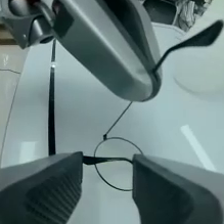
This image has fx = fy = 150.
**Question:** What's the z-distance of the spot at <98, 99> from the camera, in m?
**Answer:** About 0.212 m

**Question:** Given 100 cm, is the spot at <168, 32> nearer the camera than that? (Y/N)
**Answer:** Y

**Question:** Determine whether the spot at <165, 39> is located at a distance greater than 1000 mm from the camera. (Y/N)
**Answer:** N

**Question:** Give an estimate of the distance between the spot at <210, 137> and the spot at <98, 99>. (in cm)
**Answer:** About 16.6 cm

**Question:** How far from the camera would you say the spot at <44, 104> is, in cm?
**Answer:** About 18.6 cm

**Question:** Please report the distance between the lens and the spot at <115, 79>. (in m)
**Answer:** About 0.106 m

